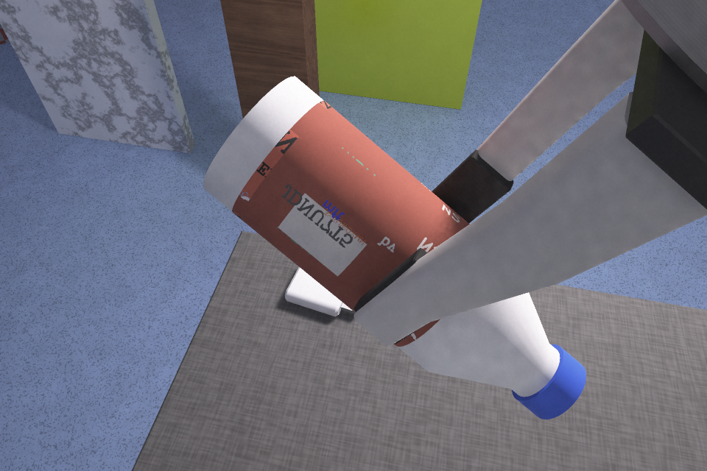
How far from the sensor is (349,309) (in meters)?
0.43

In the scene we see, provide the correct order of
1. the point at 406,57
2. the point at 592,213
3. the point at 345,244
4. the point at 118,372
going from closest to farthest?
the point at 592,213, the point at 345,244, the point at 118,372, the point at 406,57

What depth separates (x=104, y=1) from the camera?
147.8 cm

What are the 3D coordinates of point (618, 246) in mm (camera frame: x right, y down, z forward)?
(54, 2, 108)

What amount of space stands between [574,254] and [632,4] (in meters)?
0.05

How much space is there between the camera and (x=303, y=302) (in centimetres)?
43.6

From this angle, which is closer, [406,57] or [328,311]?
[328,311]

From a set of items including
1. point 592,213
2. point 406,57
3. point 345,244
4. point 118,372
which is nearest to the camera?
point 592,213

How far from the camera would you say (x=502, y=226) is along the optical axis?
0.12 meters

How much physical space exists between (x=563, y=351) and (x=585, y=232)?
0.441 feet

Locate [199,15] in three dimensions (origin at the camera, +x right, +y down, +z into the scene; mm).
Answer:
(-725, -1038, 2500)

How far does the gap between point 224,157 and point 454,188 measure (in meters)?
0.10

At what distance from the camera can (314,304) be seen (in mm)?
433

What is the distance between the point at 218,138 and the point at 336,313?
1625 mm

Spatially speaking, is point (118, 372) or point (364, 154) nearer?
point (364, 154)

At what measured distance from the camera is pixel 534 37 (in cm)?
239.2

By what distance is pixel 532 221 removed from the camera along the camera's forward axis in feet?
0.37

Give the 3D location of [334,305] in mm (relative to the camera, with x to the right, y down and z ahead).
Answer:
(-15, 57, 430)

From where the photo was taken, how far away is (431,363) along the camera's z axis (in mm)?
213

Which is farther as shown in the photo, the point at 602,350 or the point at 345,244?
the point at 602,350

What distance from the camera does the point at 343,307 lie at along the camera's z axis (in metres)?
0.43

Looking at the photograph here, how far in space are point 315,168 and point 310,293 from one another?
25.5cm

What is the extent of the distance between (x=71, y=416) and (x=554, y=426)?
1244 millimetres
